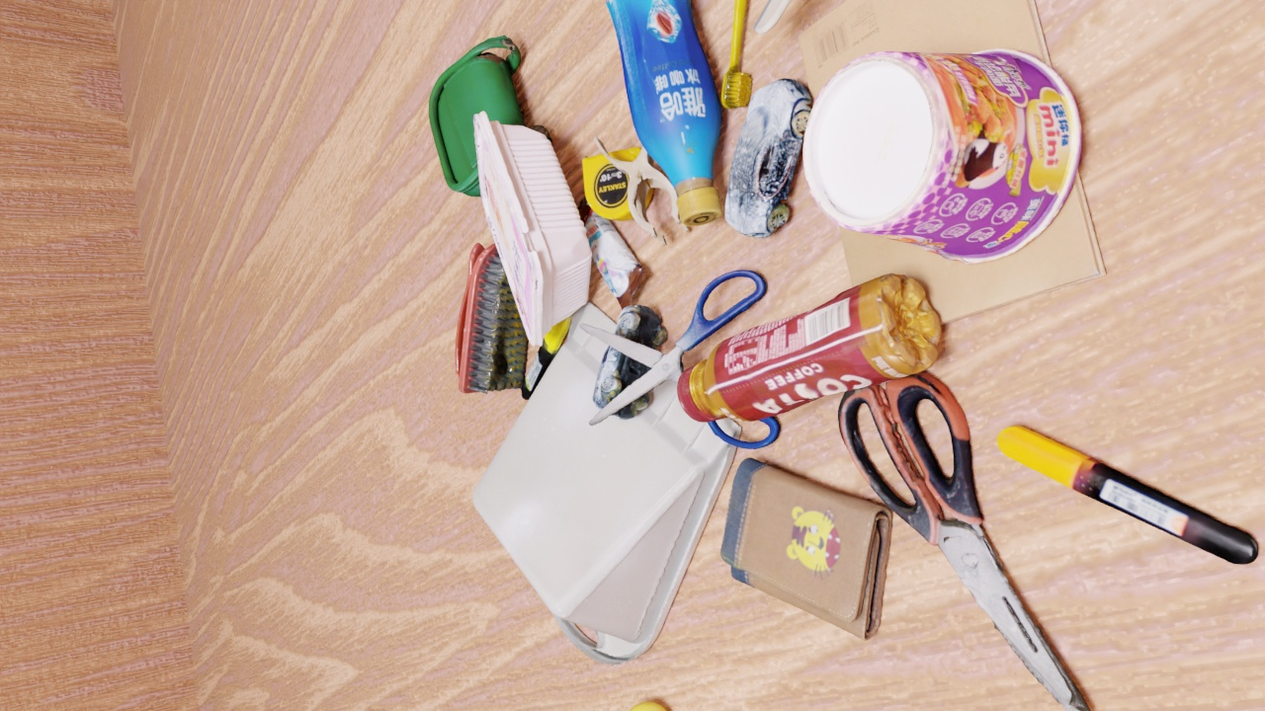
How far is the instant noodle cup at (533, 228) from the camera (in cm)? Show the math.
Edge pixels: (484, 111), (558, 323)
True span parallel to the image plane: about 19.2 cm
Span in pixels = sqrt((558 - 484)^2 + (323 - 111)^2) = 225 px
Focal length: about 910 px
Depth = focal length * true span / span in pixels = 910 * 19.2 / 225 = 77.7 cm
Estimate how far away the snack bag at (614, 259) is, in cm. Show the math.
Edge pixels: (579, 205), (638, 292)
True span parallel to the image plane: about 8.7 cm
Span in pixels = sqrt((638 - 579)^2 + (292 - 205)^2) = 105 px
Depth = focal length * true span / span in pixels = 910 * 8.7 / 105 = 75.4 cm
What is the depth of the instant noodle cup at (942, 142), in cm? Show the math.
Edge pixels: (803, 155), (1080, 155)
True span parallel to the image plane: about 13.9 cm
Span in pixels = 1080 - 803 = 277 px
Depth = focal length * true span / span in pixels = 910 * 13.9 / 277 = 45.7 cm
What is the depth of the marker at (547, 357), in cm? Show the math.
Edge pixels: (570, 317), (523, 398)
True span parallel to the image plane: about 8.8 cm
Span in pixels = sqrt((570 - 523)^2 + (398 - 317)^2) = 94 px
Depth = focal length * true span / span in pixels = 910 * 8.8 / 94 = 85.2 cm
